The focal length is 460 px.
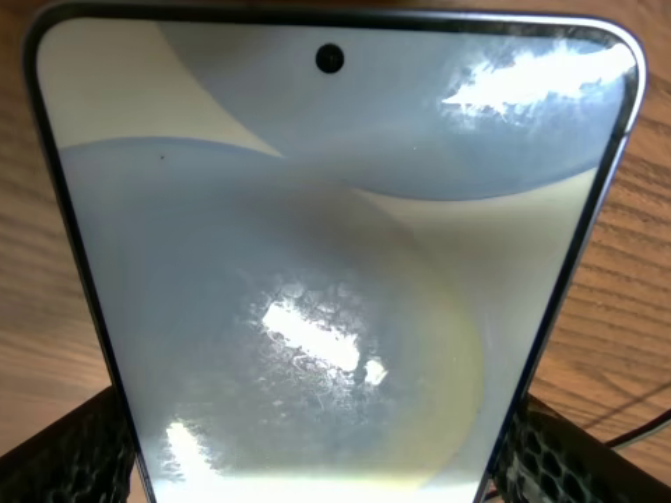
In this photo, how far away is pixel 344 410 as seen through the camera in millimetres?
80

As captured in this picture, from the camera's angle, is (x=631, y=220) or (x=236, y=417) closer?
(x=236, y=417)

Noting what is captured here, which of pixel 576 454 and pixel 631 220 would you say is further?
pixel 631 220

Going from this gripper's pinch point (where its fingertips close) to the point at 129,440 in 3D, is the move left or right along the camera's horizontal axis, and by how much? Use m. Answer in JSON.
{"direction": "left", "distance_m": 0.037}

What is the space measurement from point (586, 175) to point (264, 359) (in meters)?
0.05

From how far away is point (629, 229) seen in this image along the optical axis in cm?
14.0

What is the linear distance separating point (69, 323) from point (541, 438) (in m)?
0.13

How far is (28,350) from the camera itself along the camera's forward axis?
5.32 inches

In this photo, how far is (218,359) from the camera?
0.07 metres

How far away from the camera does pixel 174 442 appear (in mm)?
85

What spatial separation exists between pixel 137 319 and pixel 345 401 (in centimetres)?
3.7

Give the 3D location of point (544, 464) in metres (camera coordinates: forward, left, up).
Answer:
(0.077, -0.035, -0.036)

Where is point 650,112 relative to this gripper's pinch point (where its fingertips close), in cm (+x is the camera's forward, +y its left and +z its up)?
(2.1, -8.3, 6.9)

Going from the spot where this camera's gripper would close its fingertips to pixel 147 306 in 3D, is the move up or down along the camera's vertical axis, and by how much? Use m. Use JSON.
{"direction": "up", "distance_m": 0.025}

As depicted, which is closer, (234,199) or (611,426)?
(234,199)

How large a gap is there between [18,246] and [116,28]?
0.09 metres

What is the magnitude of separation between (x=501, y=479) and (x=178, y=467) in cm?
6.5

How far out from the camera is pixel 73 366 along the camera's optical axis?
14.2cm

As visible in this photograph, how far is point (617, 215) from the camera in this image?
136 millimetres

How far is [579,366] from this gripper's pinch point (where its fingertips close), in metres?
0.13

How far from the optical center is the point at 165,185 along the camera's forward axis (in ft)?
0.20

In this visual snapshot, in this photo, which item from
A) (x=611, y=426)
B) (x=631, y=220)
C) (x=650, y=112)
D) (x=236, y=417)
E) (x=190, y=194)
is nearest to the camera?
(x=190, y=194)

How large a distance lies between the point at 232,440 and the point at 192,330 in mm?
26

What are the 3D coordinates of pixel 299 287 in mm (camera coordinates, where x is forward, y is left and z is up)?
(67, 5, -5)

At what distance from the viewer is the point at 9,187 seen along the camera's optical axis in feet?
0.34

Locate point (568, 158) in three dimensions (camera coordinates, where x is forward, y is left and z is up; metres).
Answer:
(0.058, -0.030, 0.012)

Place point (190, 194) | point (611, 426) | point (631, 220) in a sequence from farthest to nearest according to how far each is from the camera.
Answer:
point (611, 426) > point (631, 220) > point (190, 194)
